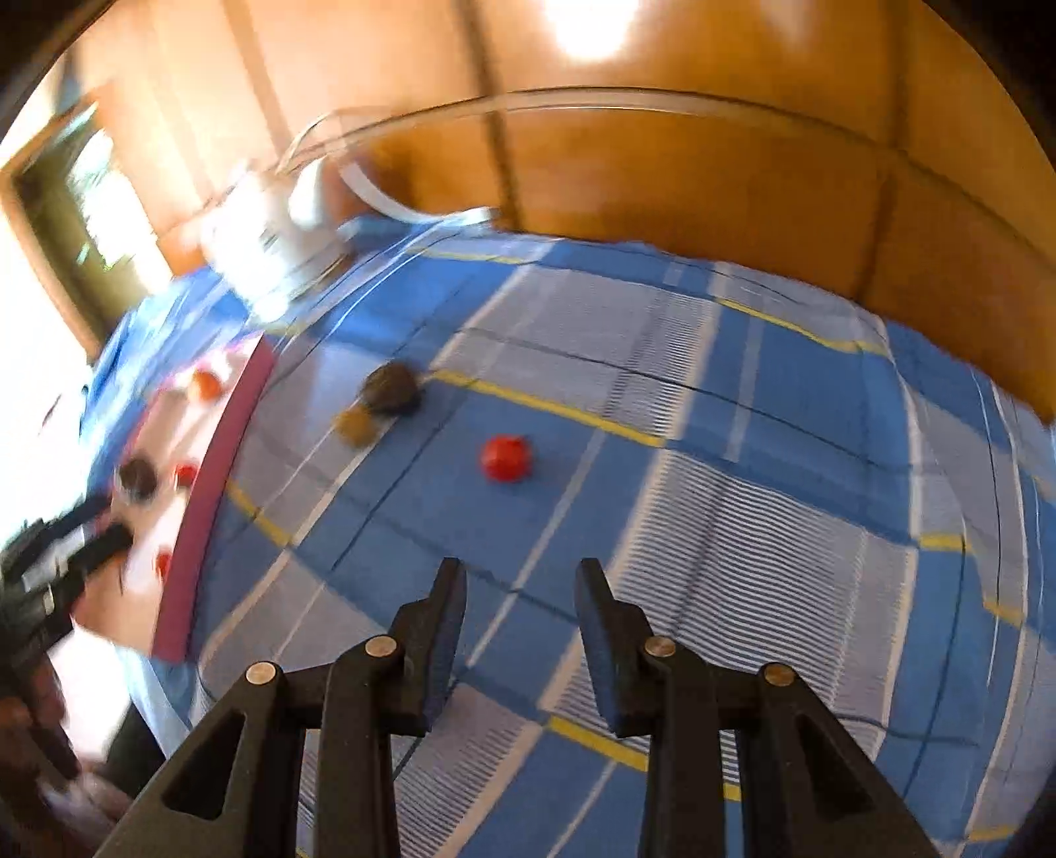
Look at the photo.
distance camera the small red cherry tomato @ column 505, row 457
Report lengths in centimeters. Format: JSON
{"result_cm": 21.1}

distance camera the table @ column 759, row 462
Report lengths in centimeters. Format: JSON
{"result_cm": 20.1}

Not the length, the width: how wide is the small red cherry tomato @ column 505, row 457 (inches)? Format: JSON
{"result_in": 1.1}

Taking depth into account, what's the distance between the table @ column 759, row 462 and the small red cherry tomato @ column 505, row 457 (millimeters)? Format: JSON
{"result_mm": 143}

